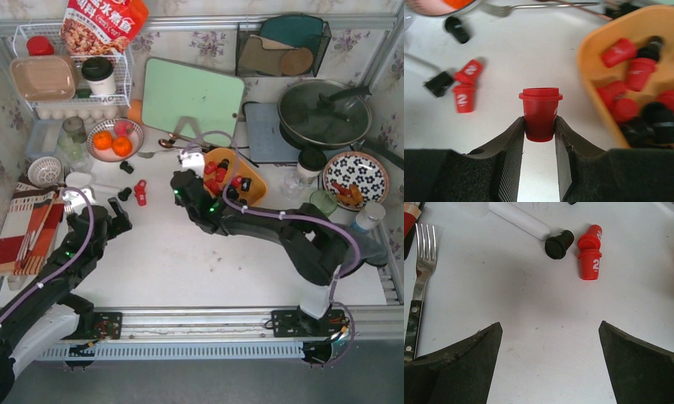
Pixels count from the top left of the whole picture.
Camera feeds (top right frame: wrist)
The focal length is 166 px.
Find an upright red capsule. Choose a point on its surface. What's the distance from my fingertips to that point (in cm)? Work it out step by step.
Where the fingertips would meet: at (533, 122), depth: about 14.9 cm
Upright red capsule: at (540, 110), depth: about 12.6 cm
Forward = object depth - fingertip depth = 12.6 - 14.9 = -2.3 cm
Right of the fingertips: about 0.6 cm
Down from the fingertips: about -1.2 cm
Total distance = sqrt(forward^2 + right^2 + down^2) = sqrt((-2.3)^2 + 0.6^2 + (-1.2)^2) = 2.7 cm
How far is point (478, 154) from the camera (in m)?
0.07
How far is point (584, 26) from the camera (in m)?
0.29
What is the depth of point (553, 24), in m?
0.30
